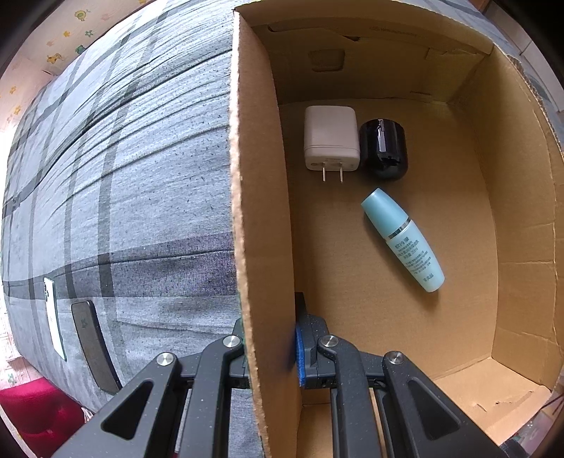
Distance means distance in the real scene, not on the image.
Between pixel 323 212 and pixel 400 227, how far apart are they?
6.1 centimetres

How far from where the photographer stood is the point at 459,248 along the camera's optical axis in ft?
0.47

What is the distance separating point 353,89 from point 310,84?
0.139 feet

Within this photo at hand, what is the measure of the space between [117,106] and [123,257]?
26.4cm

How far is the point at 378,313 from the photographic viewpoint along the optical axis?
6.04 inches

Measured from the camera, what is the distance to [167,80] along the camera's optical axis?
21.6 centimetres

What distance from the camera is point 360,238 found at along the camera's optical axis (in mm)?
160

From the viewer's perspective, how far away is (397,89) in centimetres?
14.7

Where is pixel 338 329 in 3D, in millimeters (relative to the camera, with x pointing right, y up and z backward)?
(47, -68, -158)

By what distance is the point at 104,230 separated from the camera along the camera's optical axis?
20.9 centimetres

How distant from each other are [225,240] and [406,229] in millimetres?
142

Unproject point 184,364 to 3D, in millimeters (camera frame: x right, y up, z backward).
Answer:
(-35, -46, -67)

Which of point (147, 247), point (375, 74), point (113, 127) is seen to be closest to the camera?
point (375, 74)

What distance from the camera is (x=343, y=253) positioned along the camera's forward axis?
16.2 cm

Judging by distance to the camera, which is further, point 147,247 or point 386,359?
point 147,247

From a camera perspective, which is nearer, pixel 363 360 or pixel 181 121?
pixel 363 360

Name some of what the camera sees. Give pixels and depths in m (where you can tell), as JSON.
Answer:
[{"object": "teal bottle", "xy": [404, 241], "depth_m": 0.132}, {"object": "white phone", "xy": [53, 317]}, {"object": "white charger", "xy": [331, 139], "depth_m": 0.143}, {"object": "black round jar", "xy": [384, 150], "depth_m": 0.131}, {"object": "cardboard box", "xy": [259, 211], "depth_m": 0.073}, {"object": "dark phone", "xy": [92, 351]}]

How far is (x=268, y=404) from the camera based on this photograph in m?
0.06
